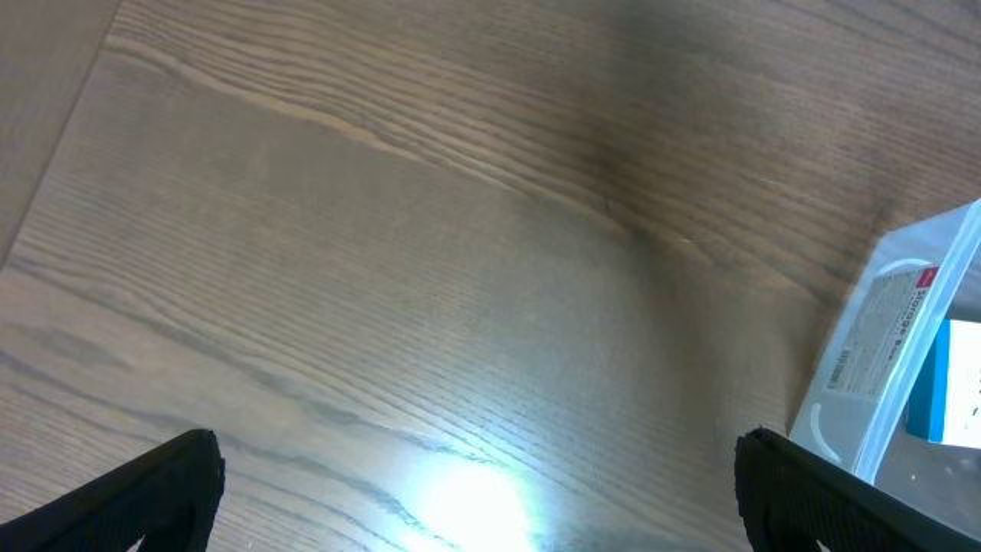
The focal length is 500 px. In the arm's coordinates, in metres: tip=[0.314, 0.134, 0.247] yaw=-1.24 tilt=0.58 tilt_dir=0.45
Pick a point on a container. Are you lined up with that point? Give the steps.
Container: pixel (917, 285)
Where the gripper would land: (518, 369)
Offset right in the image ~ 0.222 m
Offset up in the image ~ 0.052 m
Image right, in the arm's axes = (cos(yaw), sin(yaw)) = (cos(-1.24), sin(-1.24)) = (0.325, -0.946)
Image up, in the arm's axes = (-sin(yaw), cos(yaw)) = (0.946, 0.325)
Move = offset right * image right + offset up * image up = 0.222 * (0.325, -0.946) + 0.052 * (0.946, 0.325) = (0.121, -0.193) m
New position = tip + move = (0.314, 0.134) + (0.121, -0.193) = (0.435, -0.059) m
Distance to move = sqrt(0.121**2 + (-0.193)**2) = 0.228 m
Lined up (within 0.02 m)? 0.228 >= 0.02, so no
